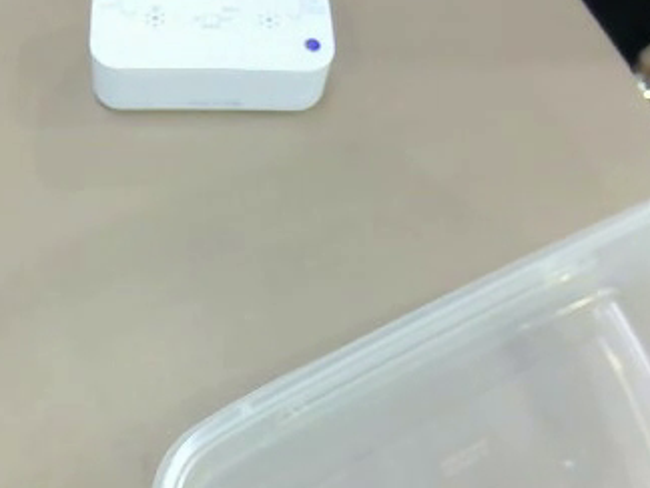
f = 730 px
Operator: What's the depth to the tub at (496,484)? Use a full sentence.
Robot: From where the picture was taken, the tub at (496,484) is about 38.3 centimetres away.
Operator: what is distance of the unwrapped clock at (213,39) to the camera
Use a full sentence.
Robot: The distance between the lens and the unwrapped clock at (213,39) is 39.0 centimetres.
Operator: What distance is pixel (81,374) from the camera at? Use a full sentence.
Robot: Pixel (81,374) has a depth from the camera of 35.8 centimetres.
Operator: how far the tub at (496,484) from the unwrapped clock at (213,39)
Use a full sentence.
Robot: The vector from the tub at (496,484) to the unwrapped clock at (213,39) has a length of 29.0 centimetres.
